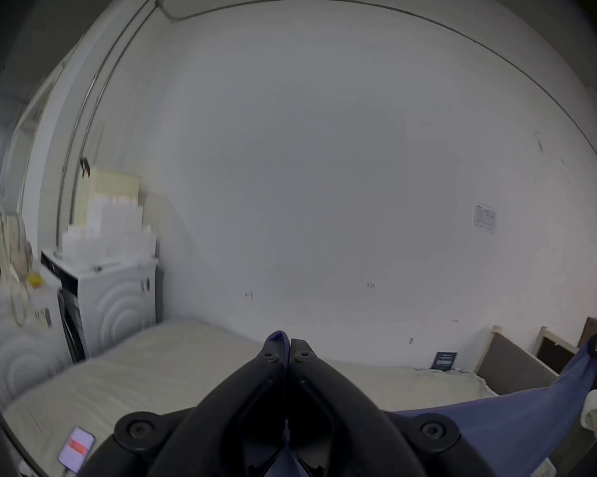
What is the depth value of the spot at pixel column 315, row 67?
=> 106.5 cm.
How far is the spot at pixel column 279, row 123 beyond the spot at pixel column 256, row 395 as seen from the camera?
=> 105.0 cm.
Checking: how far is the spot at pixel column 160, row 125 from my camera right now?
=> 121.8 cm.
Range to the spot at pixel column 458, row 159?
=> 97.5 cm.
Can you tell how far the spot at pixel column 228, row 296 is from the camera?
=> 117.6 cm.
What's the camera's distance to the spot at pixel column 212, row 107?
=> 116.4 cm.
